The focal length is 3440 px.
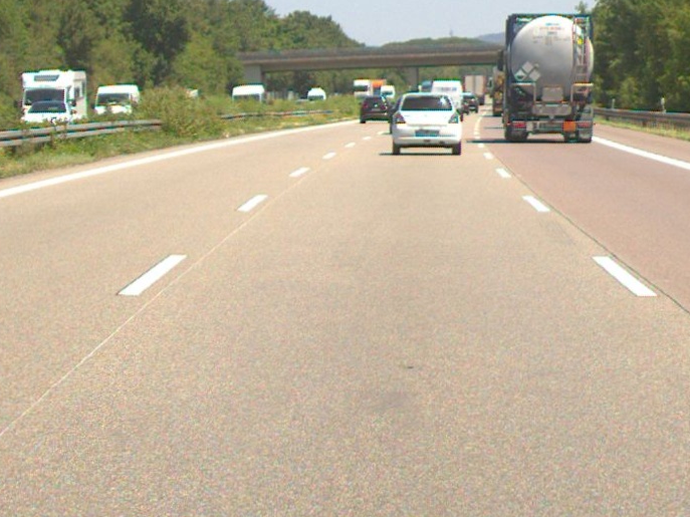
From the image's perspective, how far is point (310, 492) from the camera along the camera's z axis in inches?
506

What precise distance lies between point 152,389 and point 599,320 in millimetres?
5745

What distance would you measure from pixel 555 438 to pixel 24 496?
3098 mm

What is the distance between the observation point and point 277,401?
54.8 feet

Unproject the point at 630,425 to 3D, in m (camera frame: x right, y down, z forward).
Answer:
(1.28, 0.74, 15.43)

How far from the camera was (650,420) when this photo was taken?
1566 cm

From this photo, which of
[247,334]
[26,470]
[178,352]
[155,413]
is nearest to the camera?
[26,470]

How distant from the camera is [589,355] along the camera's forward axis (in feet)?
63.8

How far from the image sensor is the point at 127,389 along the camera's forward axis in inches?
677

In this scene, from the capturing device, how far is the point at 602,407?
1639cm

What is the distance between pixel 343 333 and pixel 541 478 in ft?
24.6

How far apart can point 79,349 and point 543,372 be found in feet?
9.41

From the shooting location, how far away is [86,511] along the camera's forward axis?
487 inches

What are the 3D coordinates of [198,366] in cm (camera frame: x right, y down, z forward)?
(-79, 58, 1853)

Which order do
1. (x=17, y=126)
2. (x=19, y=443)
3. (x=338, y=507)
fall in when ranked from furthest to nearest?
(x=17, y=126)
(x=19, y=443)
(x=338, y=507)

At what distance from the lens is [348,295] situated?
2484cm

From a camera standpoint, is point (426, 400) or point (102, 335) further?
point (102, 335)

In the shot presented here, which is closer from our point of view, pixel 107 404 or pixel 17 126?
pixel 107 404

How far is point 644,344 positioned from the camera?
790 inches

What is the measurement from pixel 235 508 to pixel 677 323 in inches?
388

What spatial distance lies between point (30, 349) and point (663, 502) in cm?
745

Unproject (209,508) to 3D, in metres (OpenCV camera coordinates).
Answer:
(-0.49, 0.89, 12.39)

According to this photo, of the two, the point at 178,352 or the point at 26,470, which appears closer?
the point at 26,470
